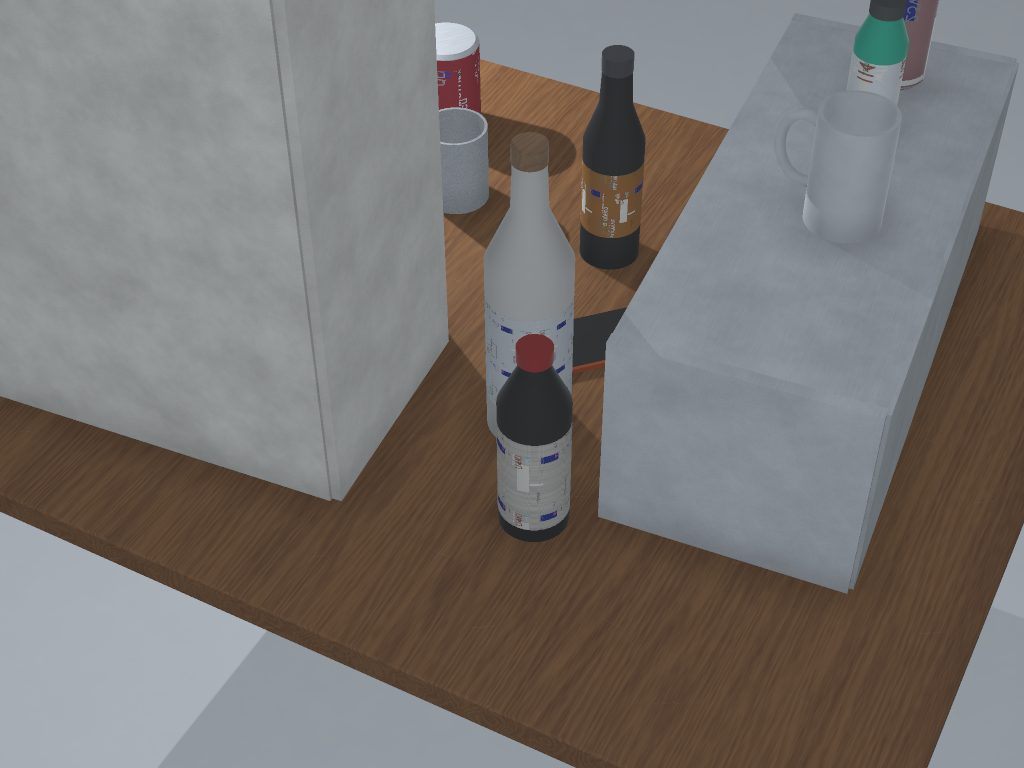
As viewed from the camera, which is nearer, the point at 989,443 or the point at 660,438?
the point at 660,438

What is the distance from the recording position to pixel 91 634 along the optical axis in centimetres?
241.8

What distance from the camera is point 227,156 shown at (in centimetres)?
115.7

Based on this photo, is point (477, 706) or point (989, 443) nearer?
point (477, 706)

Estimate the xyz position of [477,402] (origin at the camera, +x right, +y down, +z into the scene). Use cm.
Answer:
(-3.2, 1.7, 146.8)

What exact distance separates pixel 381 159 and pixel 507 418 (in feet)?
0.747

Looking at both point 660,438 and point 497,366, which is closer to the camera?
point 660,438

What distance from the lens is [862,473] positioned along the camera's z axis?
1210 millimetres

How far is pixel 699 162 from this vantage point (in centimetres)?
174.0

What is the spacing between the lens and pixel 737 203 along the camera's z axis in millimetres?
1358

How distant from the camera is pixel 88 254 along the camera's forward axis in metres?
1.293

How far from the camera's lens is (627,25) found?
3.688 meters

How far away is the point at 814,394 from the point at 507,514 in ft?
0.953

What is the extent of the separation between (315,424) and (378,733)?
3.523ft

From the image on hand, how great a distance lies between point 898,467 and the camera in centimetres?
140.6

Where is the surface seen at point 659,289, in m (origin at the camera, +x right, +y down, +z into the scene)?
(0.117, -0.075, 1.276)

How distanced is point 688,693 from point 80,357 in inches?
23.38

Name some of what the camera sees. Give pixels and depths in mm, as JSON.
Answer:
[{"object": "bottle", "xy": [880, 50], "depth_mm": 1366}]
